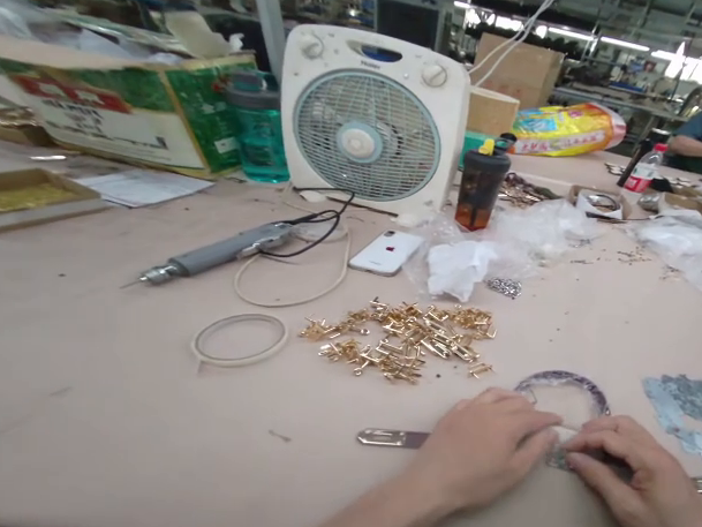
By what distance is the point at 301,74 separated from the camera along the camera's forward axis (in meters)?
0.67

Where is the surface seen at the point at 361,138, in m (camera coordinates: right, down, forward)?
(0.022, -0.280, 0.662)

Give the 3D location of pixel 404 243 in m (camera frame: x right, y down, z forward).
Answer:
(0.090, -0.046, 0.644)

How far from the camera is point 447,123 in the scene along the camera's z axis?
0.58m

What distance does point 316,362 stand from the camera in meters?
0.44

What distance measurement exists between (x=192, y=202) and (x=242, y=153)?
17.9 cm

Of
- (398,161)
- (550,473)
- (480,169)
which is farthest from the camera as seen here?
(398,161)

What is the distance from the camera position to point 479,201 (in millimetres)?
659

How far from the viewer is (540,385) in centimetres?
36.8

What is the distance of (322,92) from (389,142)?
142mm

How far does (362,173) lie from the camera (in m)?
0.73

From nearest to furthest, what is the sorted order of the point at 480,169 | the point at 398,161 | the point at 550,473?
the point at 550,473, the point at 480,169, the point at 398,161

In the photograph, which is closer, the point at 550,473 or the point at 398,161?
the point at 550,473

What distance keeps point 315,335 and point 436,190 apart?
0.40m

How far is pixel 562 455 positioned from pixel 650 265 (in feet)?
1.90

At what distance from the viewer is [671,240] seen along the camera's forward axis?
0.64 meters

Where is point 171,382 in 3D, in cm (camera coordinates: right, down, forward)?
(-15.9, 15.4, 43.7)

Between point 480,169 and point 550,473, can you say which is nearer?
point 550,473

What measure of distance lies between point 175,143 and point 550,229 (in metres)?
0.70

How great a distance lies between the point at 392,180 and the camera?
705 mm

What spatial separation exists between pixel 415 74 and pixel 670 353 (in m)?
0.68

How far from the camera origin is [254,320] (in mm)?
504
